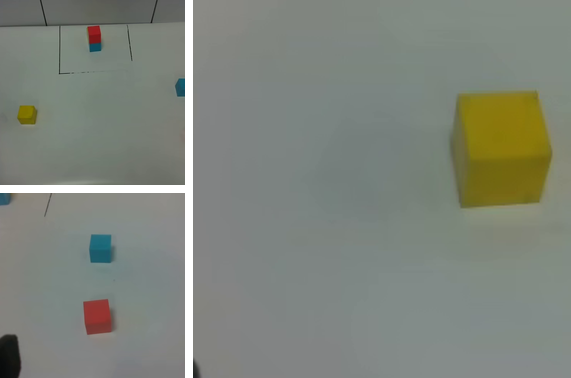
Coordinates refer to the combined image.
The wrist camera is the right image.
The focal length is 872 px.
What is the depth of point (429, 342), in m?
0.357
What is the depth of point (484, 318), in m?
0.364
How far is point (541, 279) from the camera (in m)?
0.376
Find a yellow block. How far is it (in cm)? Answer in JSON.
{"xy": [501, 148], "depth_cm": 37.0}
